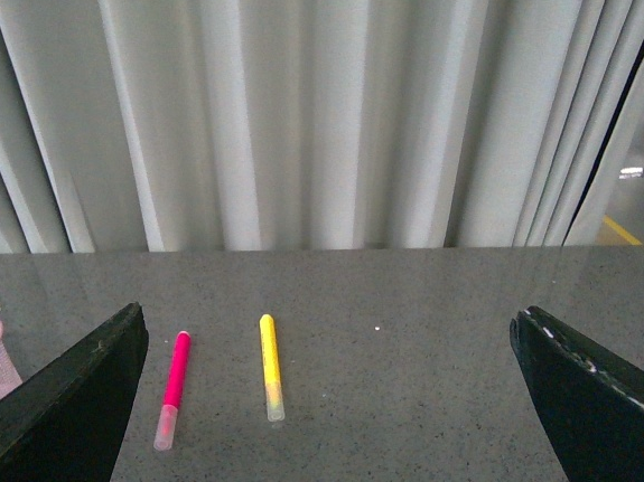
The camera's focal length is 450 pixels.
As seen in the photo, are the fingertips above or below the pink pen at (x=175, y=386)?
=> The fingertips appear above the pink pen at (x=175, y=386) in the photo.
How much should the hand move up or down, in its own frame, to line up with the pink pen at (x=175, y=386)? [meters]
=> Shift 0.286 meters down.
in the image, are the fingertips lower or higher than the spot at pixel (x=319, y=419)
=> The fingertips are higher in the image.
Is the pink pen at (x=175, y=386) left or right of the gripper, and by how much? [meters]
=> 0.116 meters to the left or so.
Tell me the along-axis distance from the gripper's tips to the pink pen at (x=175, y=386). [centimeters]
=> Approximately 21.5 centimeters.
